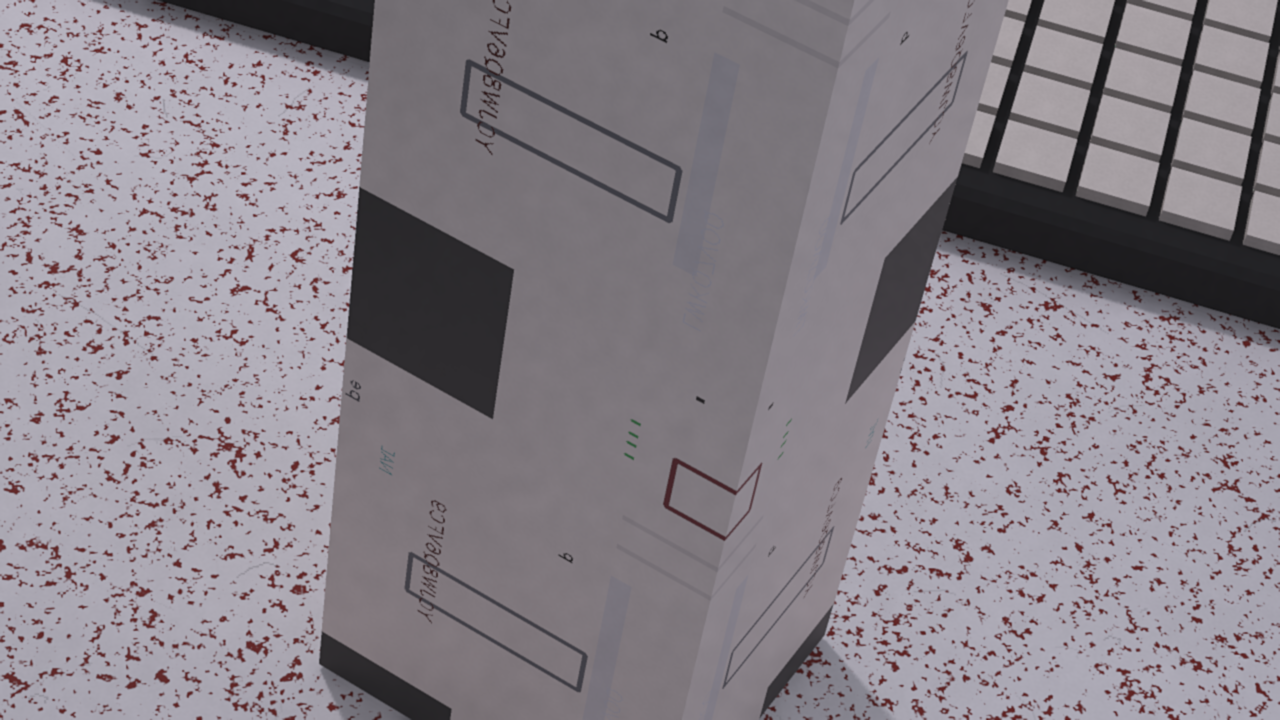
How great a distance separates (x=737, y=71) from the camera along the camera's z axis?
355 mm

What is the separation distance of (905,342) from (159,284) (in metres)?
0.18

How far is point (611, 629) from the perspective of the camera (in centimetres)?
43.7

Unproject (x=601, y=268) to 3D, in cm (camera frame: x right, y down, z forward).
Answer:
(-0.6, -1.3, 39.1)

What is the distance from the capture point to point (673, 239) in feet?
1.25

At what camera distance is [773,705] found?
499 mm

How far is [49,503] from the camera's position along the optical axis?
50.9cm

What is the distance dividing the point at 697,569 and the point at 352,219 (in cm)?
18.6

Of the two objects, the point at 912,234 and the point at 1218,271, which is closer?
the point at 912,234

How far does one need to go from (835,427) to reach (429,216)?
79 millimetres

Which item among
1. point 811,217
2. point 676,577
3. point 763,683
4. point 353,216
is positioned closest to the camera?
point 811,217

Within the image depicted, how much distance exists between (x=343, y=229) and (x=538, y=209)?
19.1 centimetres

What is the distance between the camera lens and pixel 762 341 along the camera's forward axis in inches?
15.01

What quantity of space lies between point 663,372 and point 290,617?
5.15 inches

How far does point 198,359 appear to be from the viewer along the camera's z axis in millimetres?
542

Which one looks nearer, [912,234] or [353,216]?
[912,234]

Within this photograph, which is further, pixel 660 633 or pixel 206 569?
pixel 206 569

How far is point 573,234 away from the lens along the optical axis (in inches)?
15.35

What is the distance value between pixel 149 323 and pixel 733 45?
22.7cm

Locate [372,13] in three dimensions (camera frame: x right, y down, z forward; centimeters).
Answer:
(-6.0, -7.8, 60.7)

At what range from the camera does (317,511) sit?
51.7 cm

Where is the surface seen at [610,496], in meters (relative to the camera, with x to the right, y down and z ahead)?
(-0.005, 0.021, 0.419)

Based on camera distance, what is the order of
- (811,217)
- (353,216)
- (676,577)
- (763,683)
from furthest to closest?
(353,216)
(763,683)
(676,577)
(811,217)
